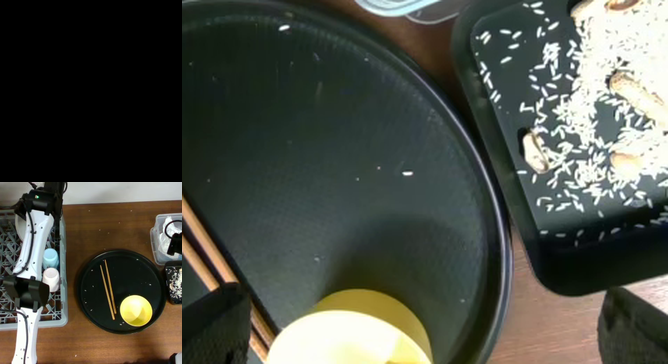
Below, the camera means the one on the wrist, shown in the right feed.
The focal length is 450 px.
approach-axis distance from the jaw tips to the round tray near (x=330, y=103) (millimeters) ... 213
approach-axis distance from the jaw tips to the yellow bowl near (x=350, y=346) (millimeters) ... 180
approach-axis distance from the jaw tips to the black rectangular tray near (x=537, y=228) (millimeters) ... 184
